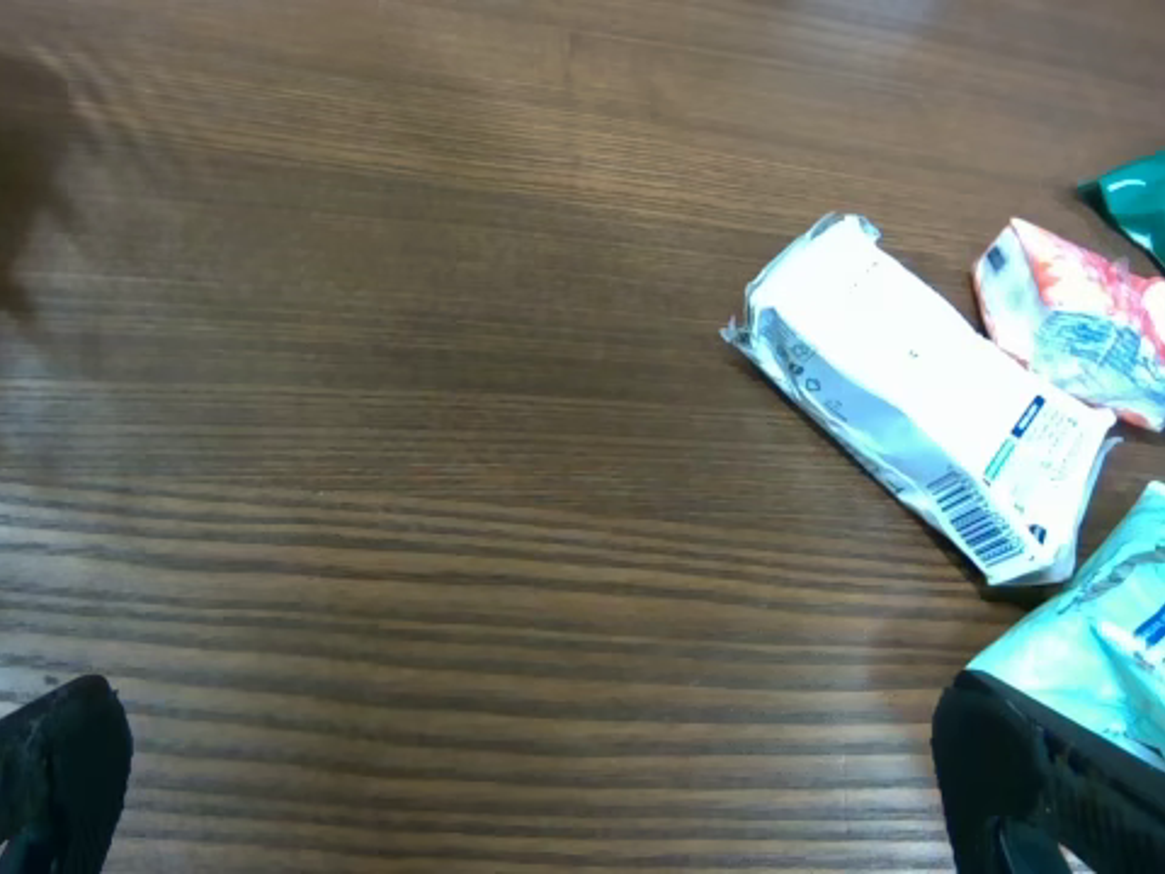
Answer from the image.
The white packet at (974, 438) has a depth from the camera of 23.6 cm.
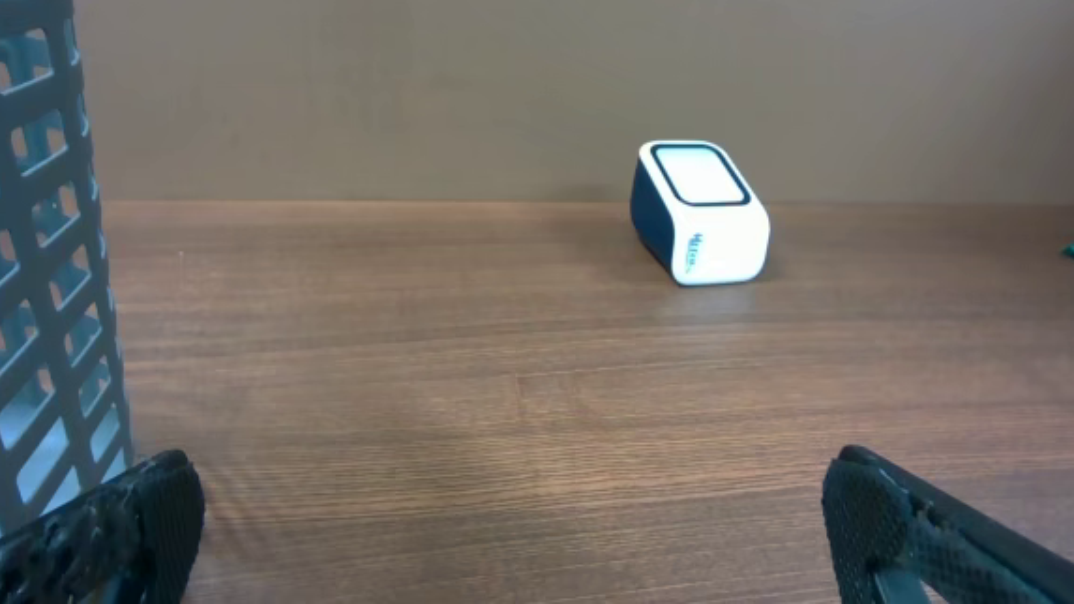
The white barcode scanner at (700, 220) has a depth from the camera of 49.2 cm.
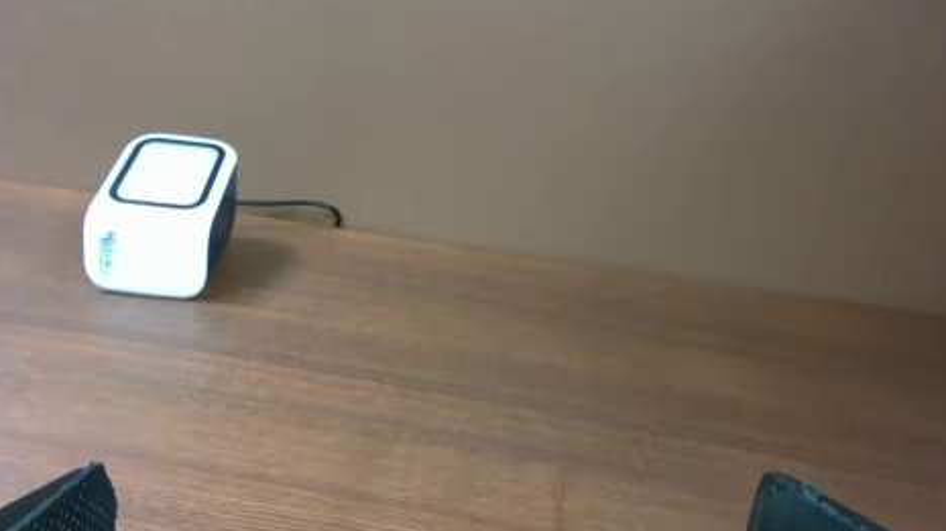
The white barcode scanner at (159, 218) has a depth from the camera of 47.1 cm.
